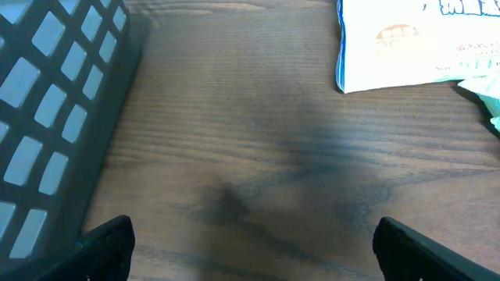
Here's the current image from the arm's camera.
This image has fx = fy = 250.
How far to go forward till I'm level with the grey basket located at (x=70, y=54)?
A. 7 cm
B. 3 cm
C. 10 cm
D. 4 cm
C. 10 cm

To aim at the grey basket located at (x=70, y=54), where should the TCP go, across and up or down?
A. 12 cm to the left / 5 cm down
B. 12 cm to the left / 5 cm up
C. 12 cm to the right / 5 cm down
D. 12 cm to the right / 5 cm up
B. 12 cm to the left / 5 cm up

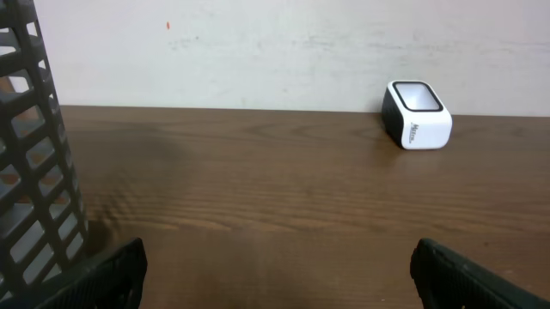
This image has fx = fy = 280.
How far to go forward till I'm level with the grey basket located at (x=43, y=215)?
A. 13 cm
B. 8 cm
B. 8 cm

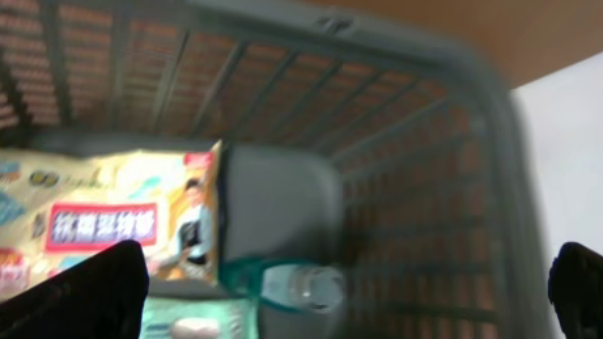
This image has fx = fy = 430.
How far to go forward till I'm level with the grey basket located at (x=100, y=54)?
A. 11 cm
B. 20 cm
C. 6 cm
B. 20 cm

